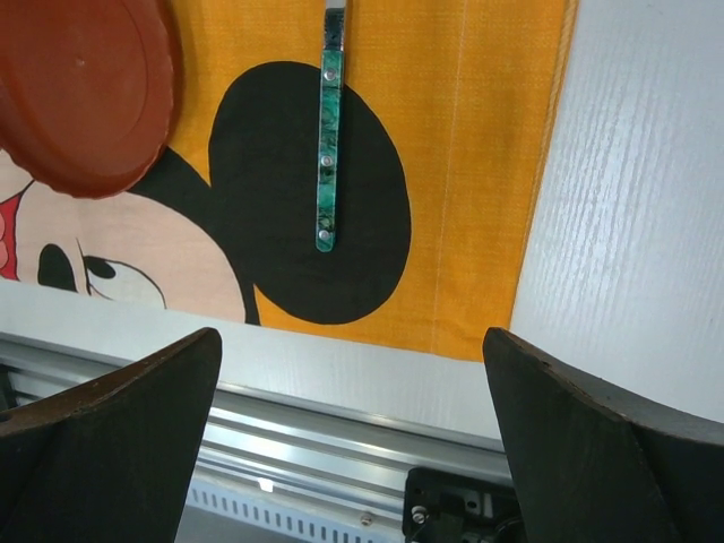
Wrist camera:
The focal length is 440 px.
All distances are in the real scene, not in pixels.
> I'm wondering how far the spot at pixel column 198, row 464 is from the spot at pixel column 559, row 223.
36.3 cm.
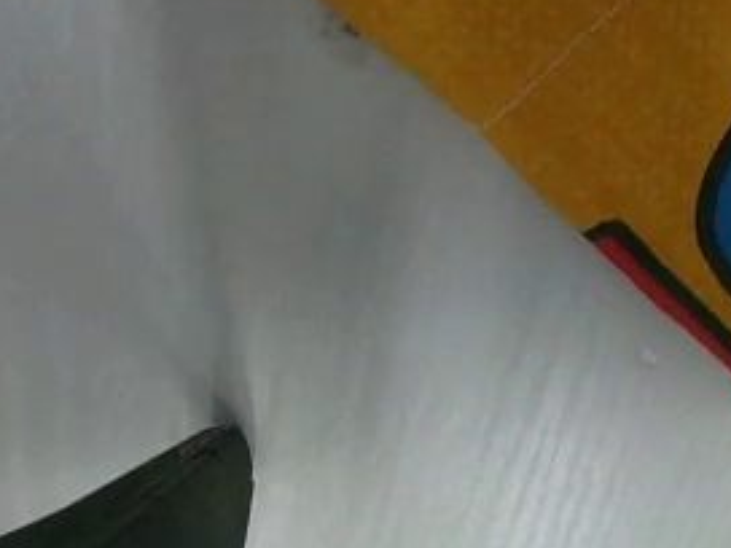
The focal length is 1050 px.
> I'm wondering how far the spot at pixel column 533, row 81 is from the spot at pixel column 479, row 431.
5.6 cm.
